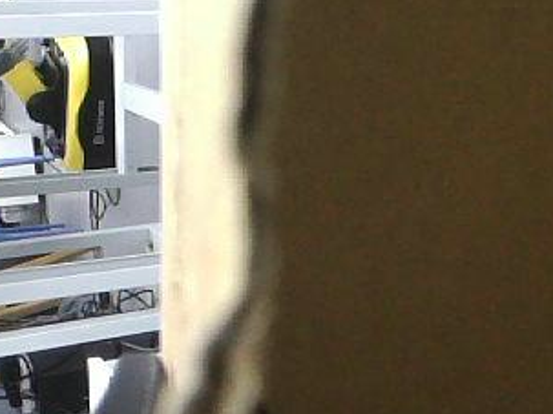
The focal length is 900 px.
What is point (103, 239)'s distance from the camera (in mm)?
2975

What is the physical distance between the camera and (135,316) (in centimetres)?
218.0

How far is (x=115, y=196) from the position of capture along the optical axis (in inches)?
145.06

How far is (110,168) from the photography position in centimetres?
345.6

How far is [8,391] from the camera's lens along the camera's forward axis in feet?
7.674

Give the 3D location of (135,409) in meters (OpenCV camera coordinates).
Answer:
(-0.015, 0.022, 0.098)

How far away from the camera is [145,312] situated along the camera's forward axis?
2201 mm

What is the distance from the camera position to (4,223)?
4591 millimetres

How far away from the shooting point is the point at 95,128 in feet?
11.471

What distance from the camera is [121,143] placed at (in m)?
3.213

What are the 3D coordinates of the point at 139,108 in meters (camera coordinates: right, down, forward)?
(-0.465, -0.337, 3.035)

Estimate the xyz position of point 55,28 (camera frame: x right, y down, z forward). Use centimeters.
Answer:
(-47.0, -38.3, 188.0)
